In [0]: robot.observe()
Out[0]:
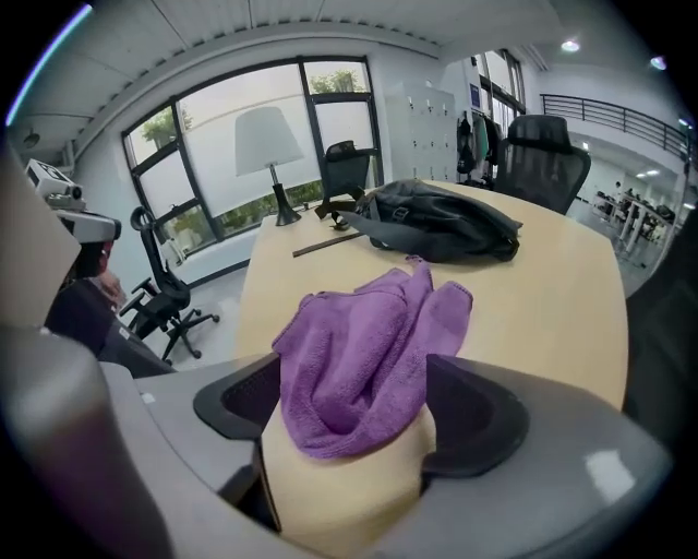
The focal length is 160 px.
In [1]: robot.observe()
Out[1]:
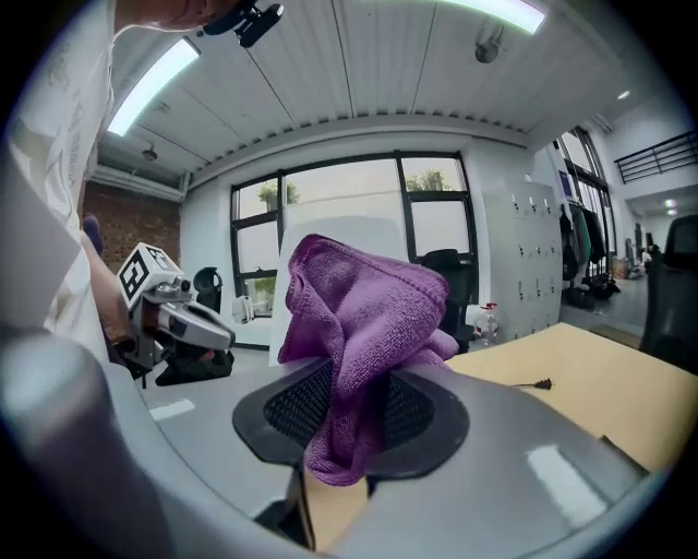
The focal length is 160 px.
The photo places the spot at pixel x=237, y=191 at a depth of 225.1 cm.
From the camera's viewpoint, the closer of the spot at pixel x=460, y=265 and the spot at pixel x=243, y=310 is the spot at pixel x=460, y=265.
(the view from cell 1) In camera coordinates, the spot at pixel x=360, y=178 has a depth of 207.5 cm.
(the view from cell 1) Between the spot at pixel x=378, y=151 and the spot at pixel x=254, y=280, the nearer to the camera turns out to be the spot at pixel x=378, y=151.
